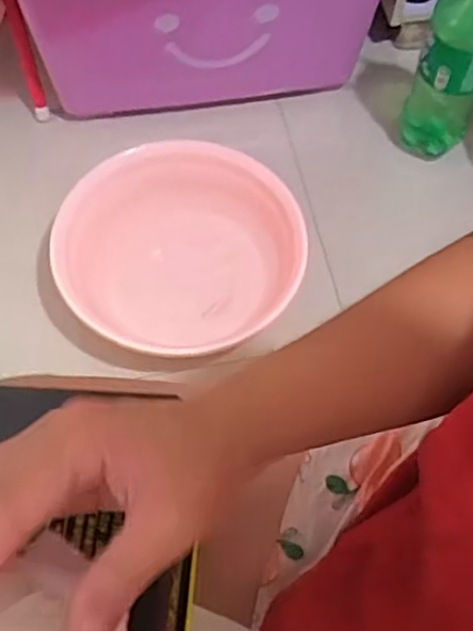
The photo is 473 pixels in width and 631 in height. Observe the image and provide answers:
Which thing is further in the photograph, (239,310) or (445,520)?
(239,310)

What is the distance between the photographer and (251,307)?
100.2cm

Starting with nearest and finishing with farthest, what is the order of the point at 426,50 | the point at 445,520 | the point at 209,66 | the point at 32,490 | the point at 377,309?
the point at 32,490 < the point at 445,520 < the point at 377,309 < the point at 426,50 < the point at 209,66

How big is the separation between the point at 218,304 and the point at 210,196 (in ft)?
0.52

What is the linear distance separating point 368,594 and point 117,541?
16.1 centimetres

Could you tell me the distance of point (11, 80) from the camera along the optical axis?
1.18 m

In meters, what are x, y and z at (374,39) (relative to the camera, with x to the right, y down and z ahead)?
(0.238, -0.472, 1.256)

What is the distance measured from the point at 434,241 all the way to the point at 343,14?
0.36m

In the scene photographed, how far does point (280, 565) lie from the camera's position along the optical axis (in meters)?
0.44

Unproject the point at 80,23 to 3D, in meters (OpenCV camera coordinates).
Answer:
(-0.210, -0.394, 1.008)

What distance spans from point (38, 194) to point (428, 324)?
101.5 centimetres

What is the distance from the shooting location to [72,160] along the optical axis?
1227 millimetres

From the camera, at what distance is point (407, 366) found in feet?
1.11

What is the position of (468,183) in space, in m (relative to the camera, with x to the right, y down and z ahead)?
(0.363, -0.205, 1.127)

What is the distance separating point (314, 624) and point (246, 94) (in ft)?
3.15

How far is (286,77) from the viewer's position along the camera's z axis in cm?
116.9

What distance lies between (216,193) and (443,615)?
805 mm

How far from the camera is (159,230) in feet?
3.32

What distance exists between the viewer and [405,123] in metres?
1.15

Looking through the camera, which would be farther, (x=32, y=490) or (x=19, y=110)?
(x=19, y=110)

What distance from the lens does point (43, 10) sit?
1003 mm

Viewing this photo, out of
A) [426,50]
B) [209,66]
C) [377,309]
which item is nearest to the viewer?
[377,309]

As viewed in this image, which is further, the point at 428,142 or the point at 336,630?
the point at 428,142
